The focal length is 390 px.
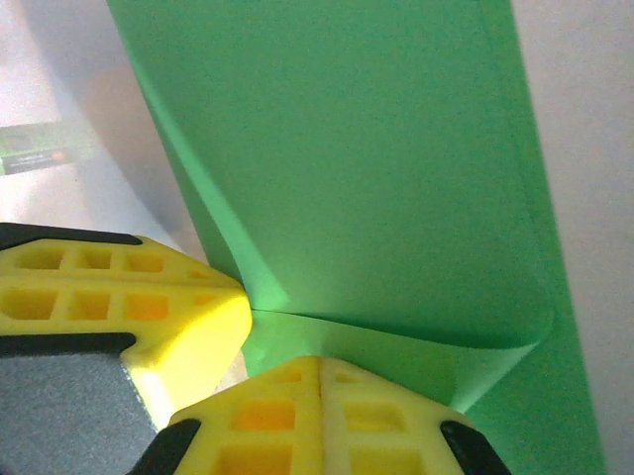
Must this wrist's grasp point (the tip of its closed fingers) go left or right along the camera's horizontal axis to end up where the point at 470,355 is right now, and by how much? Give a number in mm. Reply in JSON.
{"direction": "right", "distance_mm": 26}

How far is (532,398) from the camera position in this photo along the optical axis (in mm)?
63

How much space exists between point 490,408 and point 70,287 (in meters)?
0.095

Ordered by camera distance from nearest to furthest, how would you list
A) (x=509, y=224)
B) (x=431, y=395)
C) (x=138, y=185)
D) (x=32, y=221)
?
(x=509, y=224) → (x=431, y=395) → (x=138, y=185) → (x=32, y=221)

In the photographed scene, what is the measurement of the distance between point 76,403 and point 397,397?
0.066m

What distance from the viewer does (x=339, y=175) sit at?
3.03 inches

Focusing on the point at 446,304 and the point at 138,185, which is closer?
the point at 446,304

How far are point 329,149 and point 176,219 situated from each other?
0.241 ft

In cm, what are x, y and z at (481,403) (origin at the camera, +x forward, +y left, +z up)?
(7.0, -3.0, -3.0)

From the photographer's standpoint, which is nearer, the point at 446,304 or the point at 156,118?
the point at 446,304

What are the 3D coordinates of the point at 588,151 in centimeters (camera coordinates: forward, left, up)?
(4.6, -3.3, 1.0)

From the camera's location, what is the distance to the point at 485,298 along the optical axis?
0.063m

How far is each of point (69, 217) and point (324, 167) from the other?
0.217 meters

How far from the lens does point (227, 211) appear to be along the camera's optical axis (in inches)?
4.25

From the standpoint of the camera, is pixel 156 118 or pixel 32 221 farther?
pixel 32 221

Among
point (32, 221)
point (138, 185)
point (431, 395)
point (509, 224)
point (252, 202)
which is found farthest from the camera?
point (32, 221)

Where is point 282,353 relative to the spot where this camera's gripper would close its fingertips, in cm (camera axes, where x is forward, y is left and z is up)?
(1.5, 1.0, 0.1)

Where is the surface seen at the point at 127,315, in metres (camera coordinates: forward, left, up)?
(0.094, 0.045, -0.019)

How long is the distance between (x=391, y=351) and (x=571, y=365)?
33mm

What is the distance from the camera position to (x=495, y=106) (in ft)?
0.168

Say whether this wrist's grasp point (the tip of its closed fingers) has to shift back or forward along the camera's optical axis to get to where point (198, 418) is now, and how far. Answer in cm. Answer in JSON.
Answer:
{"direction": "back", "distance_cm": 3.0}

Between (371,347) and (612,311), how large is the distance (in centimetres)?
4.6

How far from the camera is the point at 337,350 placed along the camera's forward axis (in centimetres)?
9.3

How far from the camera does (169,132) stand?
114mm

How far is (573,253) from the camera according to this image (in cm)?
5.1

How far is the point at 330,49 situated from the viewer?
6.9cm

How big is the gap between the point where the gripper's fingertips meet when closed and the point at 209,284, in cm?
4.1
